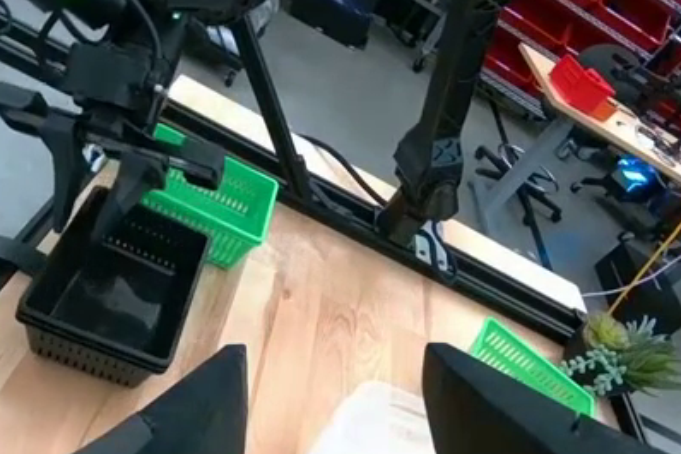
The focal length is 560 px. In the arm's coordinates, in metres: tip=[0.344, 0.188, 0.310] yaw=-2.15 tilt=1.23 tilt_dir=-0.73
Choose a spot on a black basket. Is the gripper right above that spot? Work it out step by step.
Black basket: at (101, 310)
Where the gripper would land: below the image
Error right in the image ≈ -0.055 m
Error up in the image ≈ 0.256 m
Image right, in the arm's axes = (cos(yaw), sin(yaw)) = (cos(-2.15), sin(-2.15)) = (-0.547, -0.837)
Image up, in the arm's axes = (-sin(yaw), cos(yaw)) = (0.837, -0.547)
Move = error right × image right + error up × image up = -0.055 × (-0.547, -0.837) + 0.256 × (0.837, -0.547) = (0.244, -0.094) m
Target = tip + move = (0.344, 0.188) + (0.244, -0.094) = (0.588, 0.094) m
Distance to move = √(0.244² + (-0.094)²) = 0.261 m
Lined up (within 0.02 m)? 0.261 ≥ 0.02, so no
